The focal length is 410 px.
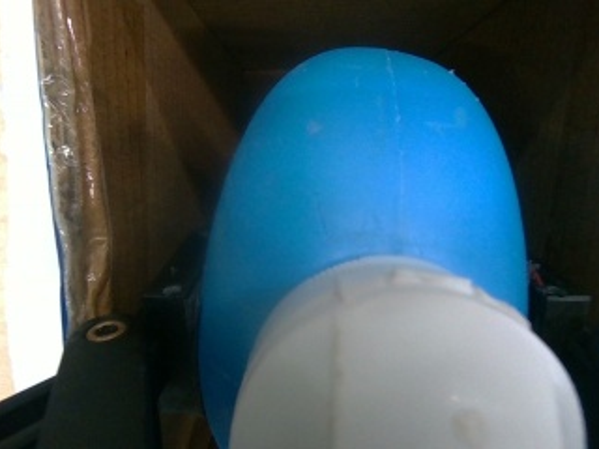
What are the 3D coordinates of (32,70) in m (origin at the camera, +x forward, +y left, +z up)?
(0.227, 0.149, 0.086)

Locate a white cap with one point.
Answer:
[403,365]

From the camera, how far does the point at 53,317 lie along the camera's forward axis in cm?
24.7

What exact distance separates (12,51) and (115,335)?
0.23 metres

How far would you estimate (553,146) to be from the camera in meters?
0.09

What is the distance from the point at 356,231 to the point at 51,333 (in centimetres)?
25.0

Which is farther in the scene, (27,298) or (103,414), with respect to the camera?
(27,298)

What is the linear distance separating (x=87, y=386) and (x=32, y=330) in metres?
0.23

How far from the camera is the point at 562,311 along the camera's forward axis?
0.243ft

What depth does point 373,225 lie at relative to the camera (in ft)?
0.23

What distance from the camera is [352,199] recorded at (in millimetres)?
72

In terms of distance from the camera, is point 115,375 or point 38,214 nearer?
point 115,375

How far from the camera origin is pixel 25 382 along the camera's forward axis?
25.1 centimetres

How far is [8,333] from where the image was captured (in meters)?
0.25

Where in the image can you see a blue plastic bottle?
(375,178)

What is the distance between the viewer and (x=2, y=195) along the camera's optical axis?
250 millimetres

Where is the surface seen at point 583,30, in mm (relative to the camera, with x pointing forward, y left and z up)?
(88, -62, 43)

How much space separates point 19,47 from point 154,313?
0.748 ft
